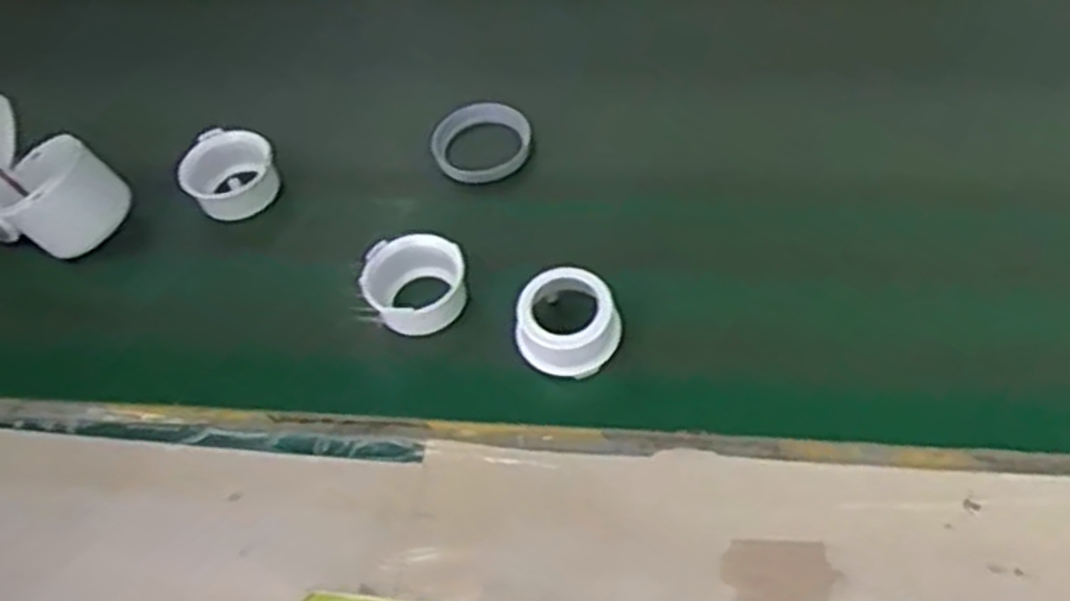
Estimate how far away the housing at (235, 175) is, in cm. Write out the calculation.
Edges: (176, 177), (281, 177)
Actual size: about 6.5 cm
Size in the image = 281 - 176 = 105 px
Focal length: about 980 px
Depth = focal length * actual size / size in the image = 980 * 6.5 / 105 = 60.7 cm
